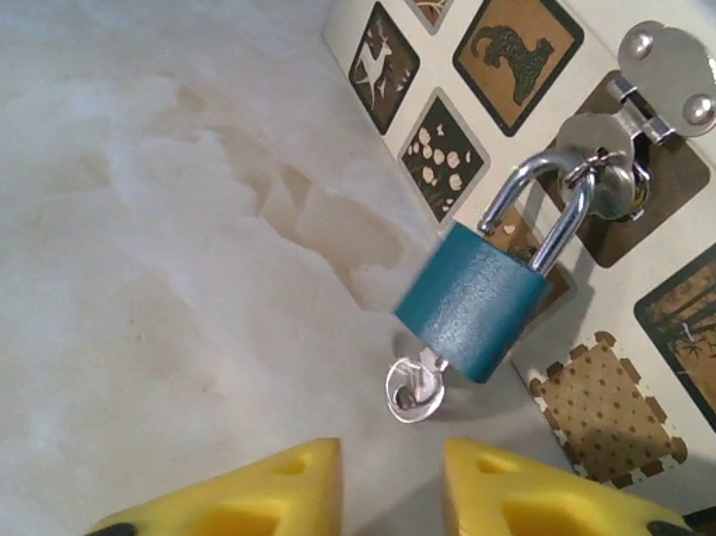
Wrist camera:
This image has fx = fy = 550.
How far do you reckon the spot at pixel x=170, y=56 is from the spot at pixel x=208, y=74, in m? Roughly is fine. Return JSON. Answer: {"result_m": 0.01}
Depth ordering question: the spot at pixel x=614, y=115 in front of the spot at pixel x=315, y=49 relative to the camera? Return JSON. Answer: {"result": true}
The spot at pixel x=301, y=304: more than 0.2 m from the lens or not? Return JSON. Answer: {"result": false}
